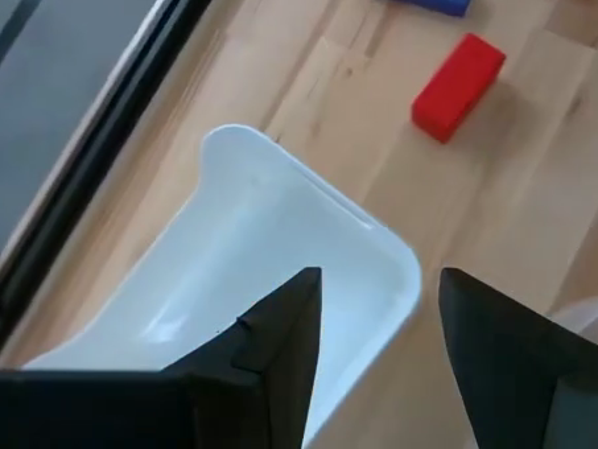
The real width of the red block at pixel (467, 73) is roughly 1.2 inches.
